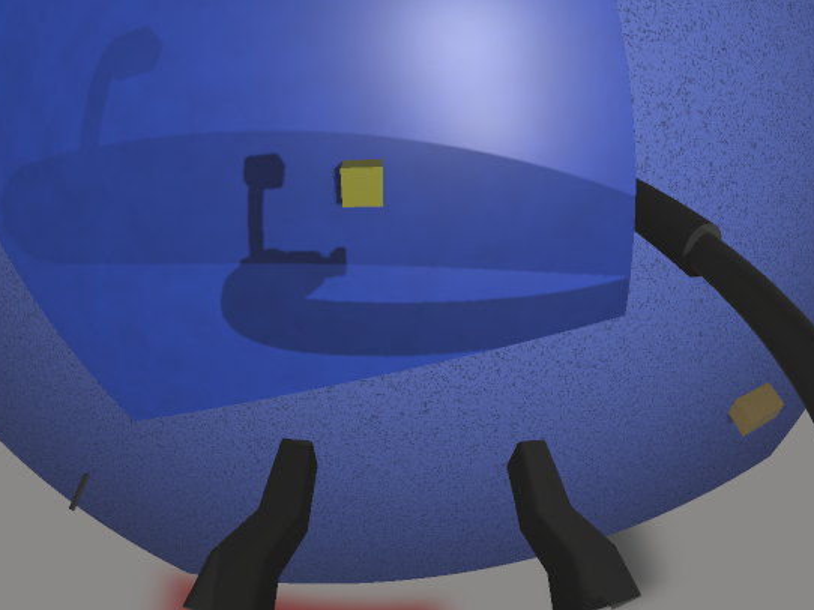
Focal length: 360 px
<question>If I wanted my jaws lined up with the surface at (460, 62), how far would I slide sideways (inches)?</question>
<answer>right 2 inches</answer>
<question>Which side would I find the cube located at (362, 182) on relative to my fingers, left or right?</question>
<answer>left</answer>
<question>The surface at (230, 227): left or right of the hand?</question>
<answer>left</answer>
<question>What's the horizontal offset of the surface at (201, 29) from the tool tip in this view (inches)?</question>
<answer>left 8 inches</answer>
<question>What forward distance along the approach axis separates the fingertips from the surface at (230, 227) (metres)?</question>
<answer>0.31 metres</answer>
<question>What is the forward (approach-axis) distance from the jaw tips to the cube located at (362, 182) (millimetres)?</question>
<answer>278 millimetres</answer>
